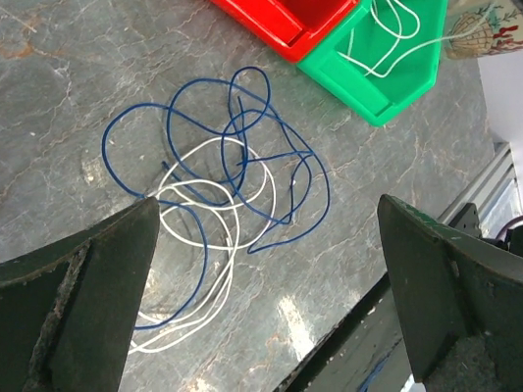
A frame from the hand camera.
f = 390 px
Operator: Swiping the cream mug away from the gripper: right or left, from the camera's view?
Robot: right
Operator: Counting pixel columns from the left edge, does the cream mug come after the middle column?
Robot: yes
